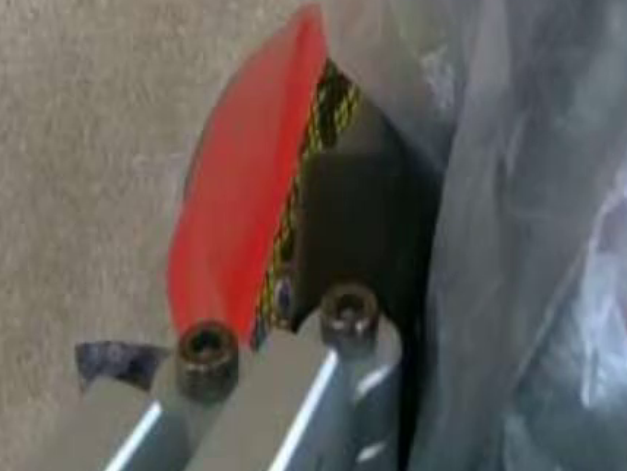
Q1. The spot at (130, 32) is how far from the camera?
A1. 44.3 centimeters

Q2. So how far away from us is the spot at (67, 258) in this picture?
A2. 42.5 centimeters

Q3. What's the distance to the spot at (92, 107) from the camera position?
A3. 43.3 centimeters

